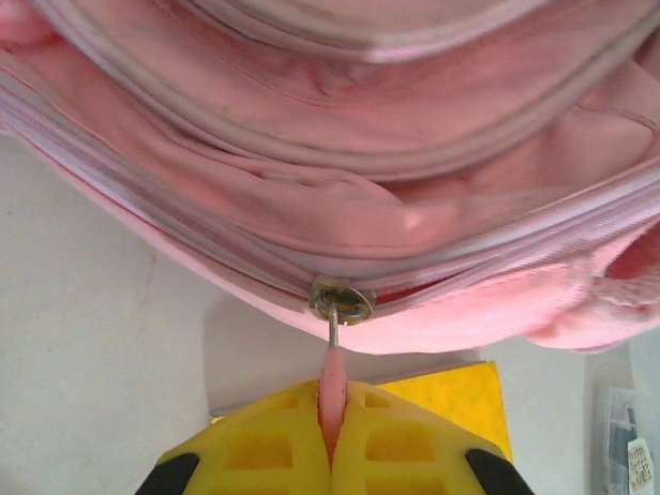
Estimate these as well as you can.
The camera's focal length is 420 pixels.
The point at [402, 224] is at a depth of 3.6 in.
From the lens, the point at [46, 395] is about 6.2 in away.
Measured point to point, the metal slider @ [343, 301] and the point at [402, 224] are 0.8 in apart.
The point at [124, 369] is more remote from the camera than the point at [488, 253] by 3.1 in.
The estimated distance from the point at [71, 24] to the point at [488, 253] is 4.1 in.
Depth comparison of the point at [330, 455] and the point at [224, 195]: the farther is the point at [224, 195].
The distance from the camera to the metal slider @ [343, 301] is 3.4 in.
The point at [71, 24] appears at a camera distance of 3.6 in.
